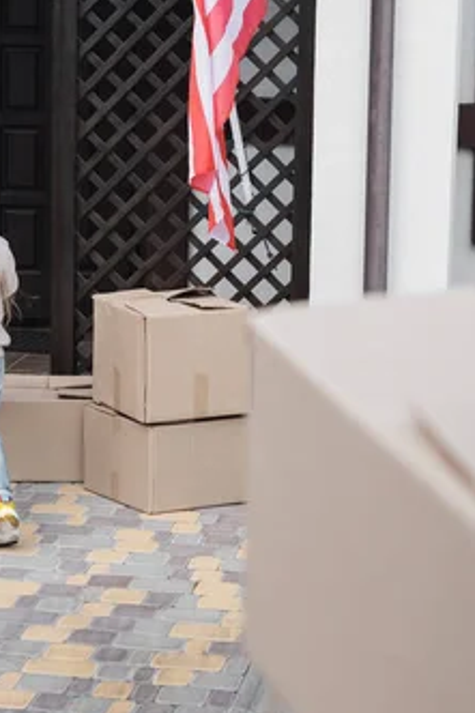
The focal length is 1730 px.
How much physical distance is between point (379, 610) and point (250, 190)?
20.0 feet

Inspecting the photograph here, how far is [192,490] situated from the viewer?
658cm

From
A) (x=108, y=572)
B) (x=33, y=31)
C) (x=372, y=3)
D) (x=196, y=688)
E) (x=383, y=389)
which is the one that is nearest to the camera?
(x=383, y=389)

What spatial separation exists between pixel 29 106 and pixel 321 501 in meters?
7.80

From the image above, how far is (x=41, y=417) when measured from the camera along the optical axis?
22.3 ft

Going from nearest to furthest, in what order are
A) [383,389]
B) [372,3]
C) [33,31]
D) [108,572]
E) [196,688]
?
[383,389], [196,688], [108,572], [372,3], [33,31]

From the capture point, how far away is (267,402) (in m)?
1.64

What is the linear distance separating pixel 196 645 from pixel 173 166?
9.12ft

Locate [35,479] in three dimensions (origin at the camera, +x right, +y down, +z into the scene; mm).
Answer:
(-808, 494, 6908)

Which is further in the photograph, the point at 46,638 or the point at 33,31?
the point at 33,31

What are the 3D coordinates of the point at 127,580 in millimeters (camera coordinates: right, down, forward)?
(-364, 744, 5749)

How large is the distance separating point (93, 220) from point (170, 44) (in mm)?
836

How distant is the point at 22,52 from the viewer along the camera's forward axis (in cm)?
911

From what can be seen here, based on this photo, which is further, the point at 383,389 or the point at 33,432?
the point at 33,432

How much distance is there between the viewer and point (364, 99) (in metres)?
7.18

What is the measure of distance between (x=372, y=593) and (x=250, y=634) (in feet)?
1.19

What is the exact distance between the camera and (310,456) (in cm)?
156

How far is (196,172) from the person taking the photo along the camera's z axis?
6.29m

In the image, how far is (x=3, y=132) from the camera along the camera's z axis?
9173 mm

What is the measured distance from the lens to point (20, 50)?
911 centimetres

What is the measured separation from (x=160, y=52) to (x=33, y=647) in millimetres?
3064

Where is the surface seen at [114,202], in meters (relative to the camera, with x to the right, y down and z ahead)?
(-0.53, -0.66, 7.45)

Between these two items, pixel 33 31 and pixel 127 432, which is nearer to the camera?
pixel 127 432
